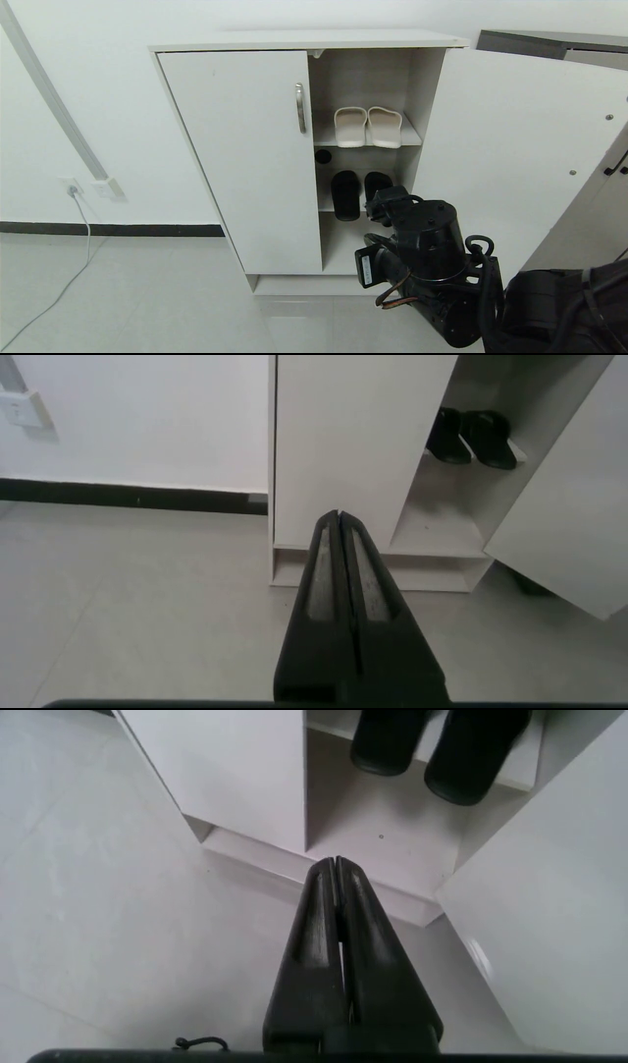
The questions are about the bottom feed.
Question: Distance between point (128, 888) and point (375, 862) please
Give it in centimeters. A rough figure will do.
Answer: 56 cm

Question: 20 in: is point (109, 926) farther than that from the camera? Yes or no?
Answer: yes

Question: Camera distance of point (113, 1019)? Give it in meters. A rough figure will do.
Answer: 0.64 m

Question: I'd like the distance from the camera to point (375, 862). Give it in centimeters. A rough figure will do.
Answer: 61 cm

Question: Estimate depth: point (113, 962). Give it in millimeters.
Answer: 670 mm

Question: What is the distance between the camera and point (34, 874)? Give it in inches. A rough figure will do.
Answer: 30 in

